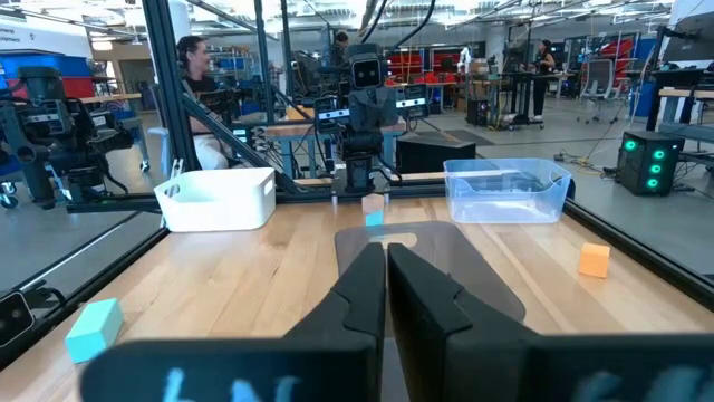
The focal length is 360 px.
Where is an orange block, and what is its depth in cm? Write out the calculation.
Location: (594, 252)
Endpoints: (592, 275), (596, 245)
Apparent span = √((596 - 592)² + (275 - 245)²) = 30 px
Physical span ≈ 3.8 cm
Distance = focal length × physical span / apparent span = 360 × 3.8 / 30 = 45.6 cm
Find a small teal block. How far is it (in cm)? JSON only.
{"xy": [93, 334], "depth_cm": 35.5}
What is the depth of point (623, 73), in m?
4.091
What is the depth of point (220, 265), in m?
0.538
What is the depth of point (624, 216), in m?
2.671
